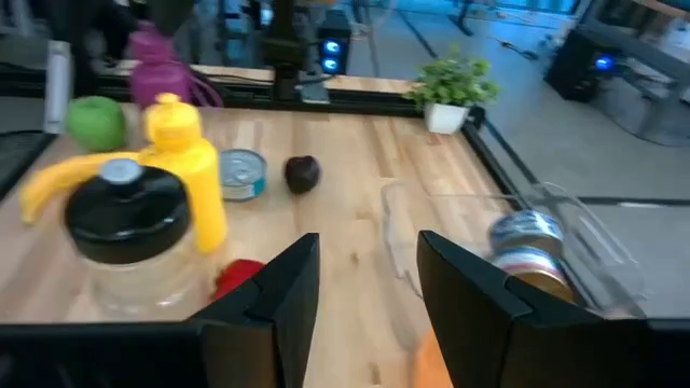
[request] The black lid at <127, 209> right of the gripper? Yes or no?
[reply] No
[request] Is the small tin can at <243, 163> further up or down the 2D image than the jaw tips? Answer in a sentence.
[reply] The small tin can at <243, 163> is further up in the 2D image.
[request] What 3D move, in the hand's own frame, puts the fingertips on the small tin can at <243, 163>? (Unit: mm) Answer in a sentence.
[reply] In the gripper's own frame, the offset from the fingertips to the small tin can at <243, 163> is 158mm to the left, 86mm down and 398mm forward.
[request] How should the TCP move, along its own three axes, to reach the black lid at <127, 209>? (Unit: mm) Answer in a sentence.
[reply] Using the gripper's own axes, the move from the fingertips to the black lid at <127, 209> is 133mm to the left, 23mm down and 85mm forward.
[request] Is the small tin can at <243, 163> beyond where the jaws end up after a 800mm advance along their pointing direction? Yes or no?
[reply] No
